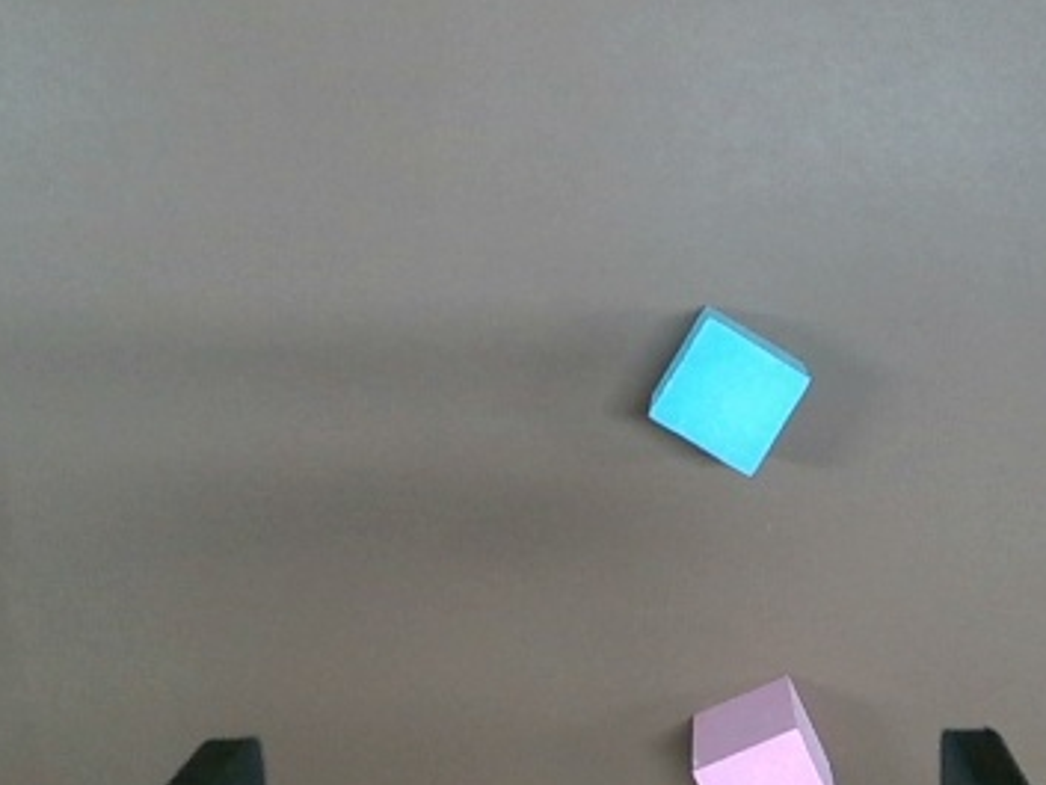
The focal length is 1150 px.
The real-world width of the teal-blue foam cube located at [730, 386] is close to 6.3 cm.
